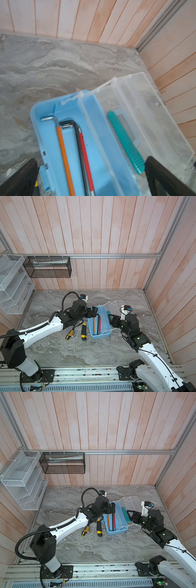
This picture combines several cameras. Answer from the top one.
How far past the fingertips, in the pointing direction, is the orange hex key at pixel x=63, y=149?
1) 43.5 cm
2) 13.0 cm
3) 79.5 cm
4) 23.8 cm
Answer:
2
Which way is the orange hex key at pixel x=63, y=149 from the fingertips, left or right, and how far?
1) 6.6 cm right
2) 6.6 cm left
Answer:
2
